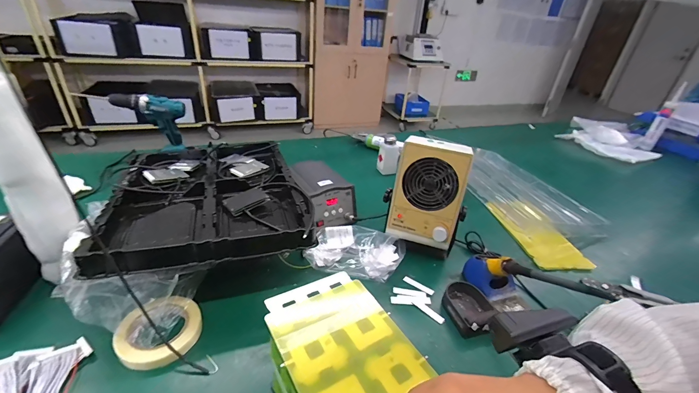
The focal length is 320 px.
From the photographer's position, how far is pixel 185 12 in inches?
84.95

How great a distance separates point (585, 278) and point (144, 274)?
33.80 inches

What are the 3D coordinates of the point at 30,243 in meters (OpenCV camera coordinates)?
(-0.524, 0.077, 0.519)

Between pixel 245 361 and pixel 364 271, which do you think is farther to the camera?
pixel 364 271

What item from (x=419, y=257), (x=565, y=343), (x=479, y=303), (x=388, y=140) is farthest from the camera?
(x=388, y=140)

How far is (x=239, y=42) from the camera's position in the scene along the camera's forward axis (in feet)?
7.38

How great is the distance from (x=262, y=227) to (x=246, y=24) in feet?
7.38

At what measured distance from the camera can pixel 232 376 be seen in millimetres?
458

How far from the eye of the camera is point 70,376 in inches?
16.96

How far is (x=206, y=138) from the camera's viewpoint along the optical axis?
256.2 cm

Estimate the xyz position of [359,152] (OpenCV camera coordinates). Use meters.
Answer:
(0.038, -0.159, 1.149)

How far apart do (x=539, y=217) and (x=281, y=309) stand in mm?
731

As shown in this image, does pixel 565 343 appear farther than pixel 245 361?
No

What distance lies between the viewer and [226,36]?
2.25m

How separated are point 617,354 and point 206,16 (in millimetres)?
2672

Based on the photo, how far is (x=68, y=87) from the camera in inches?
85.31

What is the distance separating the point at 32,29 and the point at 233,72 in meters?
1.17

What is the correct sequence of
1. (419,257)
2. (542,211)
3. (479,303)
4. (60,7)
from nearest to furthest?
1. (479,303)
2. (419,257)
3. (542,211)
4. (60,7)

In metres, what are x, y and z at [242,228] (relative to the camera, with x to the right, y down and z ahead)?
(-0.201, 0.060, 0.594)

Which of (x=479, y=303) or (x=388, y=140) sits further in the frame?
(x=388, y=140)

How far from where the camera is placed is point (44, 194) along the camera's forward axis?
49.3cm

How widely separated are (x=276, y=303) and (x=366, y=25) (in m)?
2.70

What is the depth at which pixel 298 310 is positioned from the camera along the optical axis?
1.313 ft
